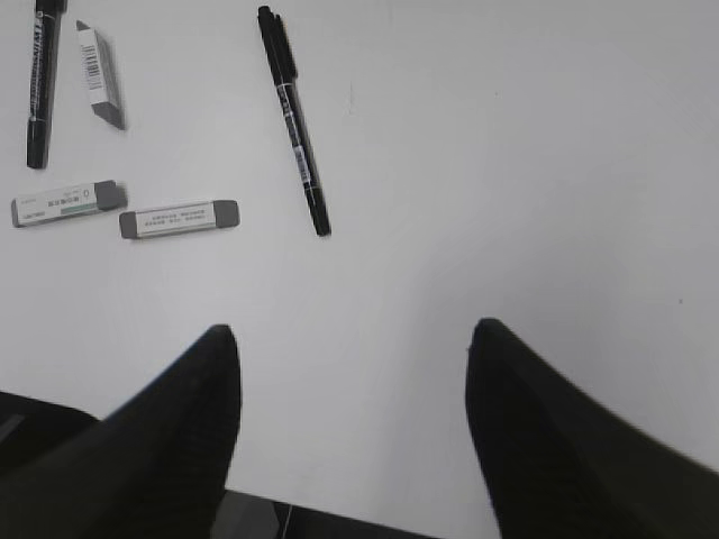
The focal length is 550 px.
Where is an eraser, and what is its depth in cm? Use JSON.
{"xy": [220, 213], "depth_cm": 31.4}
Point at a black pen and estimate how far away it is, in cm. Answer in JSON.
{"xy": [281, 61], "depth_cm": 32.0}
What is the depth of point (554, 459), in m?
0.08
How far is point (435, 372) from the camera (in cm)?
31.7
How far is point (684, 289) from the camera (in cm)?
32.1
